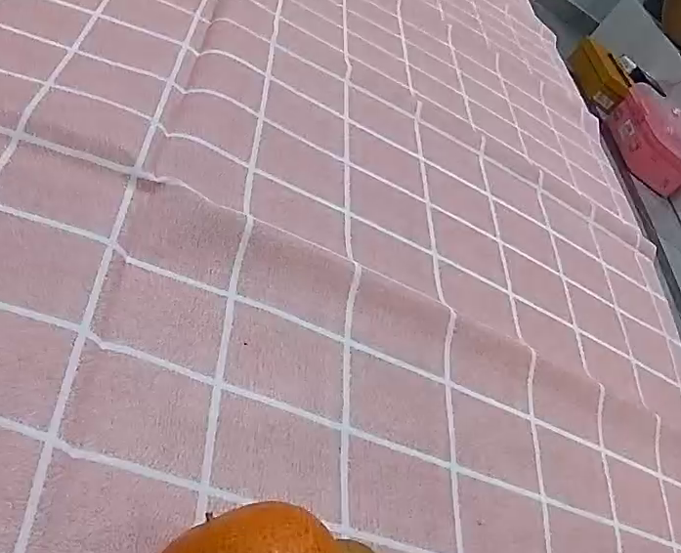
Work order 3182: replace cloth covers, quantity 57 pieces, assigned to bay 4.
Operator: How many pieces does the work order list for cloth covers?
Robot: The work order lists 57 pieces.
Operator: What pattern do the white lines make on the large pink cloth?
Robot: A grid of squares
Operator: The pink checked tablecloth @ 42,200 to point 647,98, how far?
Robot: Looks like 204 cm.
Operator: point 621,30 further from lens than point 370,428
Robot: yes
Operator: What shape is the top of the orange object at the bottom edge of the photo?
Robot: It is rounded, like a dome.
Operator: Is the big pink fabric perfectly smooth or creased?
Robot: It is creased, with ridges running across it.
